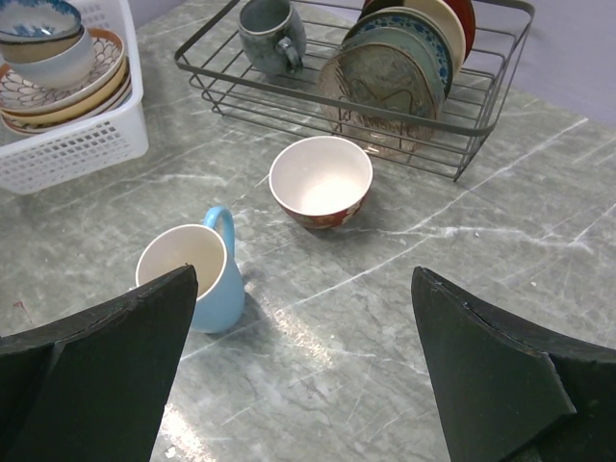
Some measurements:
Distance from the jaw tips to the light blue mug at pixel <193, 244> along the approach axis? 0.140 metres
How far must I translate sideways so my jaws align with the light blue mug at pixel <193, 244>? 0.113 metres to the left
